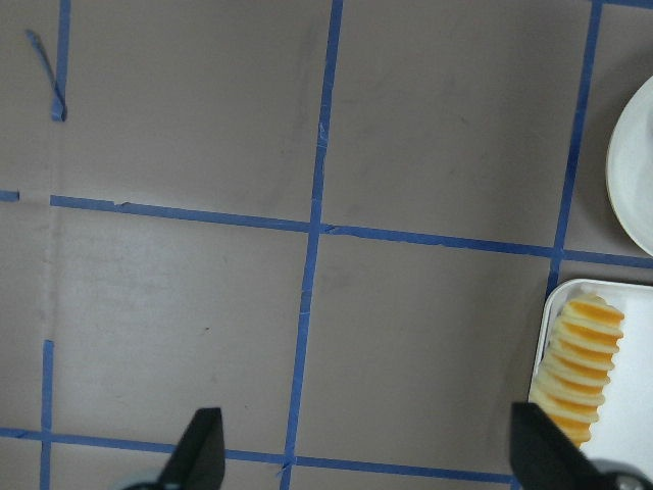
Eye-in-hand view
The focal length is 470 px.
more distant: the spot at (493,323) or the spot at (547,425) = the spot at (493,323)
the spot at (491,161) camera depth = 0.45 meters
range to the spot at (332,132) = 0.44 meters
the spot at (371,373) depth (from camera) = 0.47 meters
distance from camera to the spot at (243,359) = 0.47 meters
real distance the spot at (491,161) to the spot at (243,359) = 0.31 meters
